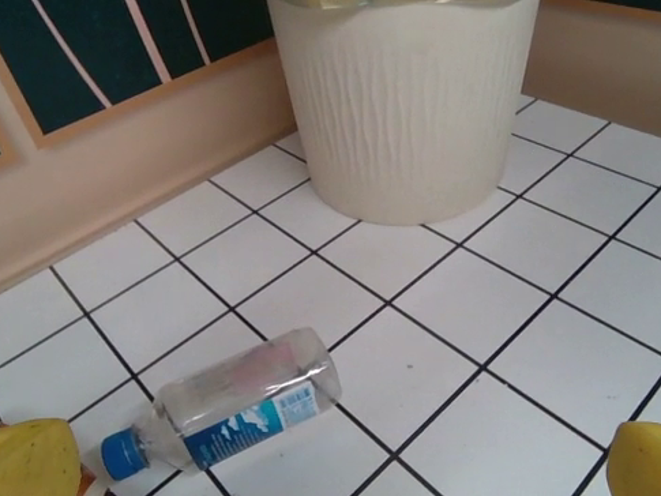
Determine whether the blue-labelled bottle lies to the left or right of the gripper fingers in image coordinates.

left

Need to move the gripper away from the printed label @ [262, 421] — which way sideways should it go?

right

